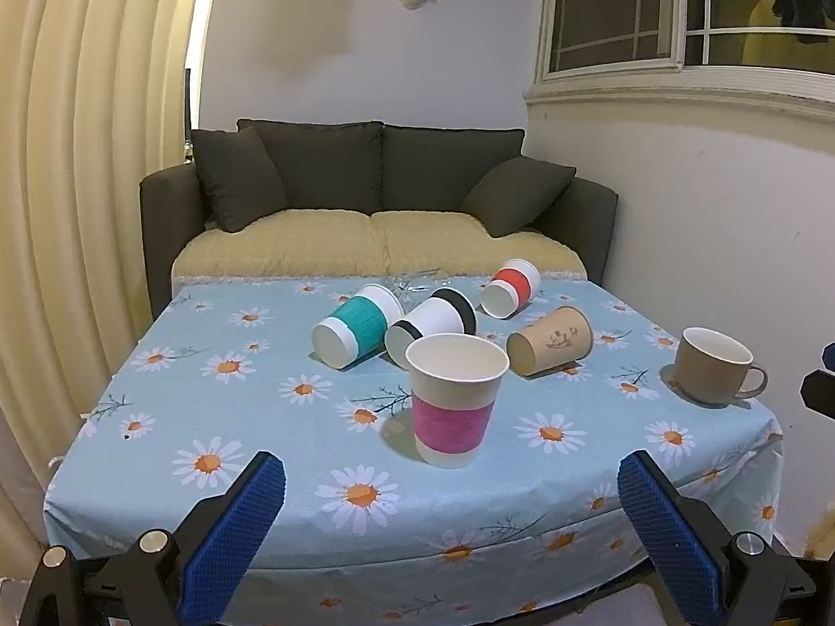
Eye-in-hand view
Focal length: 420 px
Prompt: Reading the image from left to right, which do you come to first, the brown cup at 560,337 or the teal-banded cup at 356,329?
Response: the teal-banded cup

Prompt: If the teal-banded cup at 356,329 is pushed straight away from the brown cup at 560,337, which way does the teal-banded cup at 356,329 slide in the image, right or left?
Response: left

